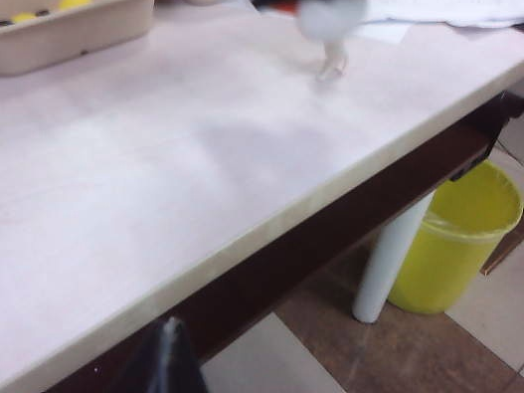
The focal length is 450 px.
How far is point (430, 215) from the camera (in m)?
0.850
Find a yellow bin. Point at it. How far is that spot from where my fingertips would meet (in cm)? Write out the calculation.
Where the fingertips would meet: pixel (170, 336), depth ~ 9.5 cm
Yellow bin: pixel (463, 239), depth ~ 82.5 cm
Ahead = object depth - fingertip depth = 82.5 - 9.5 = 73.0 cm
Right of the fingertips ~ 46.3 cm
Down from the fingertips ~ 11.5 cm
Distance = sqrt(ahead**2 + right**2 + down**2) = sqrt(73.0**2 + 46.3**2 + 11.5**2) = 87.2 cm
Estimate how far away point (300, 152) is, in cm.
29.7
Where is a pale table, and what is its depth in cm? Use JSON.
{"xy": [136, 174], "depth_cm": 28.5}
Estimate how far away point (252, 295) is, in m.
0.299
